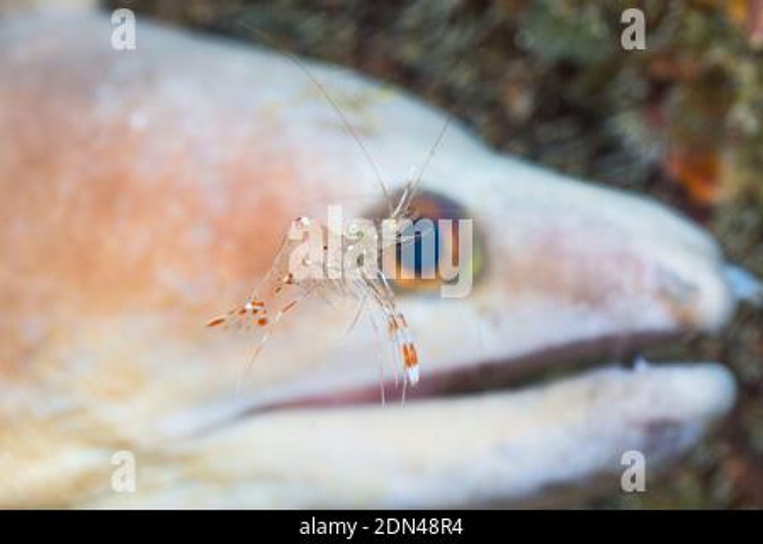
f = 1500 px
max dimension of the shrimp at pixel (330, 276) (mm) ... 38
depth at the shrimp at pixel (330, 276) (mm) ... 175
